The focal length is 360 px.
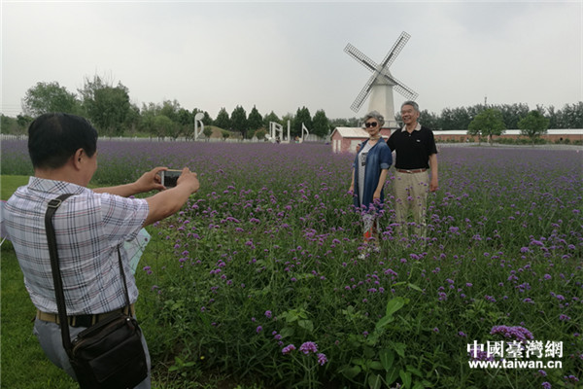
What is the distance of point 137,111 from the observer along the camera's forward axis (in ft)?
134

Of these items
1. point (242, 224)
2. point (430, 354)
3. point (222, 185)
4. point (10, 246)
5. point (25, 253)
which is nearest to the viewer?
point (25, 253)

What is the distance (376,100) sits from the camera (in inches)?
852

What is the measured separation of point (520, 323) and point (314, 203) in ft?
12.4

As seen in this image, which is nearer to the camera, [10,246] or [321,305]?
[321,305]

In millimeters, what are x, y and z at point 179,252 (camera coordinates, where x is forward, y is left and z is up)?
(3459, 1088, -561)

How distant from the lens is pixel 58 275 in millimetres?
1269

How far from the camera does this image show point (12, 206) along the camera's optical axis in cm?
131

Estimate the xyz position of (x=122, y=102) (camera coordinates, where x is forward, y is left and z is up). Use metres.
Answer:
(26.16, 12.36, 6.73)

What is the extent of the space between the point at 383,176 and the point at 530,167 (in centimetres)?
838

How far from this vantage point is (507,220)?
4770 millimetres

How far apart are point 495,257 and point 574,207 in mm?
3702

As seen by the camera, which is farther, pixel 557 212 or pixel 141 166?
pixel 141 166

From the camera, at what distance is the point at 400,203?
461 cm

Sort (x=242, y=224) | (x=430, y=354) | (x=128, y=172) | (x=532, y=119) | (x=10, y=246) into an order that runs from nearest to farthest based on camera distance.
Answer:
(x=430, y=354), (x=242, y=224), (x=10, y=246), (x=128, y=172), (x=532, y=119)

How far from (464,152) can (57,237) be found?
63.4 feet

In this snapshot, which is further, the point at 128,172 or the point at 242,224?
the point at 128,172

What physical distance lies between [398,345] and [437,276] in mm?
893

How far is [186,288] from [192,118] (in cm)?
7170

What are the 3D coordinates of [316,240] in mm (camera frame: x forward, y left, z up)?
(3385, -235, -438)

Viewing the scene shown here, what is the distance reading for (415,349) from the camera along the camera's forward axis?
2.25 meters

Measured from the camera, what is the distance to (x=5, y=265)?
4.44 m

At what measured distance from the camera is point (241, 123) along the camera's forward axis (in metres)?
76.4
